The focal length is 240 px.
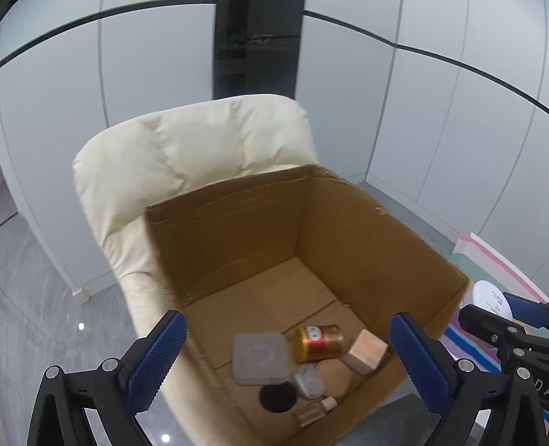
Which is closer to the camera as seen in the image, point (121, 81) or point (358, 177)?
point (121, 81)

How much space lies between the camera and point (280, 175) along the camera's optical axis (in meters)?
0.365

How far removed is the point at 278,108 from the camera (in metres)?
0.499

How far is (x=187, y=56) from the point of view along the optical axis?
61.5cm

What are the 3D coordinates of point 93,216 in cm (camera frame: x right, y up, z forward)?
(-28.6, 1.7, 30.6)

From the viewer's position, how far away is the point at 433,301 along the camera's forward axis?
0.255 m

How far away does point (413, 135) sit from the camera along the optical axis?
1.243m

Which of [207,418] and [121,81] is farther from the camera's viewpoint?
[121,81]

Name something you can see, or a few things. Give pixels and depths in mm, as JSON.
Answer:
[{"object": "cream armchair", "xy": [194, 151], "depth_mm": 431}, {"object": "cardboard box", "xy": [367, 229], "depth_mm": 332}]

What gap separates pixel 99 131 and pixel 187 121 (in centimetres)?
43.2

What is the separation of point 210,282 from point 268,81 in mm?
800

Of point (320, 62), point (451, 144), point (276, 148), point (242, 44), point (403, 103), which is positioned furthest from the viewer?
point (403, 103)

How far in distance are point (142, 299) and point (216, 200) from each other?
0.579 ft

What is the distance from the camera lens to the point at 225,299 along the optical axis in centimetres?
41.6

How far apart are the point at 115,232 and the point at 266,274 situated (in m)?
0.292

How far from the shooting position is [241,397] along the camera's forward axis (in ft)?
0.912

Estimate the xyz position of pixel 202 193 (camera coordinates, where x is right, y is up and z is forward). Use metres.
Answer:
(-0.093, 0.039, 0.303)

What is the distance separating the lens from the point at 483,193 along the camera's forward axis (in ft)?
3.153
